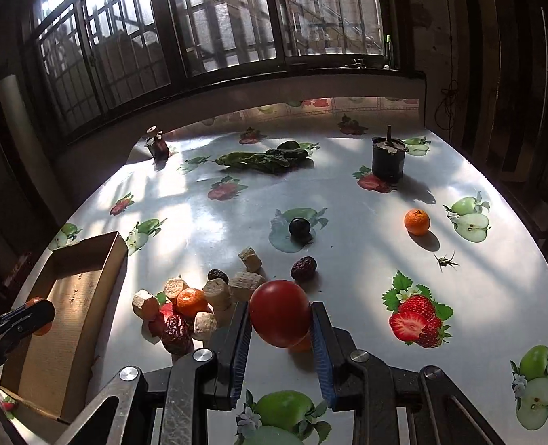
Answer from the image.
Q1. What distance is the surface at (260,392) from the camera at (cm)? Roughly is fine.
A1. 17

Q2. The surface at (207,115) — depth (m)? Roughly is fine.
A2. 1.25

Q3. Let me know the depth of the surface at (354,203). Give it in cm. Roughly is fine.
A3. 35

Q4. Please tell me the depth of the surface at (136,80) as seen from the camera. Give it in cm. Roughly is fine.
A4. 130

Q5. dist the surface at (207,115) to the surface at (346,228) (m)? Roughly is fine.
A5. 1.20

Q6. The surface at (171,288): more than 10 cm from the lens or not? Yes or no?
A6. yes

